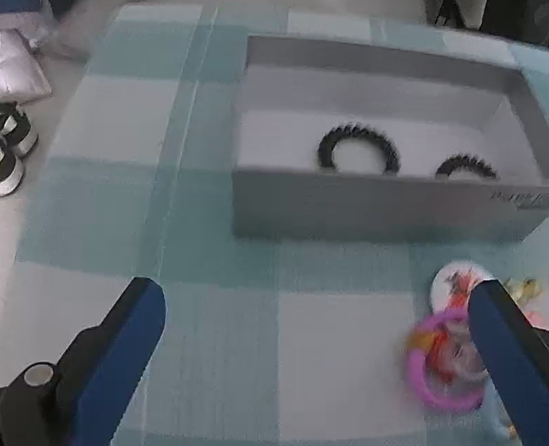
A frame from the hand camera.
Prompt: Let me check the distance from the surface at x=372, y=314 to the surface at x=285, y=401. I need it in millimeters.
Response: That's roughly 63 millimeters.

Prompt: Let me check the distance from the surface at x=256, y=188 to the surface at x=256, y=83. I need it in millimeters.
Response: That's roughly 94 millimeters.

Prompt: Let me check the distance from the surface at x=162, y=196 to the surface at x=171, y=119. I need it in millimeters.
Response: That's roughly 59 millimeters.

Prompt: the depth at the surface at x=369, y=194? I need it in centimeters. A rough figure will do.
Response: Close to 19 centimeters.

